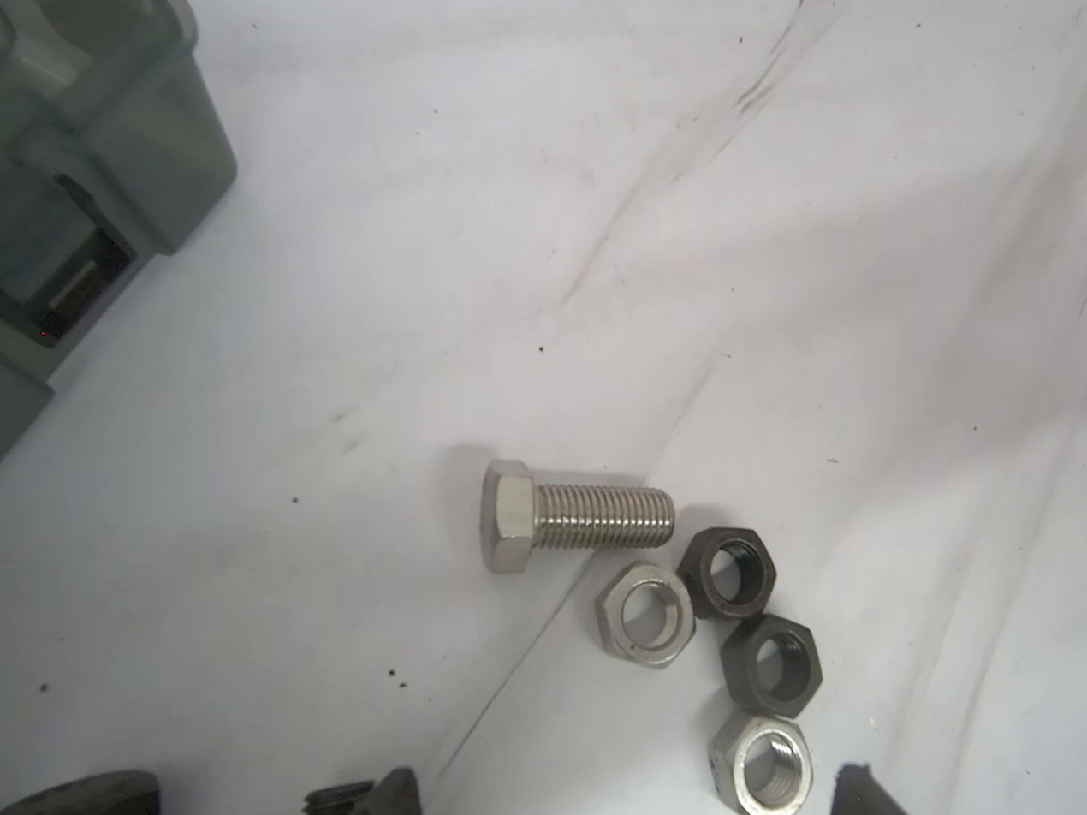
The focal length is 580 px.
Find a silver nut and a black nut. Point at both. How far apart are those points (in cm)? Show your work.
Silver nut: at (640, 576), depth ≈ 15.2 cm
Black nut: at (720, 540), depth ≈ 15.9 cm
Difference across the image ≈ 2.3 cm
Depth difference = 15.9 - 15.2 = 0.7 cm
Total distance = sqrt(difference across the image^2 + depth difference^2) = sqrt(2.3^2 + 0.7^2) = 2.4 cm
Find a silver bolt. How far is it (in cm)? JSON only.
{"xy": [531, 515], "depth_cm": 13.6}
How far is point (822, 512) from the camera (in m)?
0.185
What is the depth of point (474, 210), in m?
0.175
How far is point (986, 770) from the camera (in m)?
0.181
